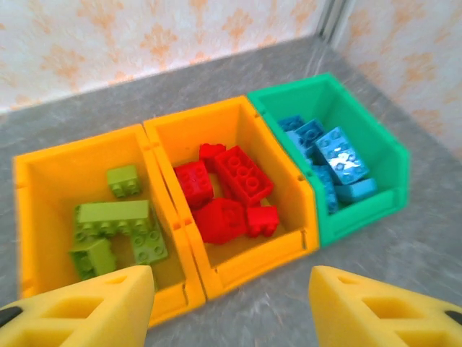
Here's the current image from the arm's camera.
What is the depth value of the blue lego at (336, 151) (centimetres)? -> Looks like 32.0 centimetres.
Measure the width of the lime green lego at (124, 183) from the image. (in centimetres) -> Probably around 3.1 centimetres.
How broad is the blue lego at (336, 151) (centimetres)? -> Best guess: 3.3 centimetres.
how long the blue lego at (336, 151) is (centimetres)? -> Roughly 6.3 centimetres.
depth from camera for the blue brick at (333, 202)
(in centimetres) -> Depth: 31.5 centimetres.
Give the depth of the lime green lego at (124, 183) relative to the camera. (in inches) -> It's 12.1 inches away.
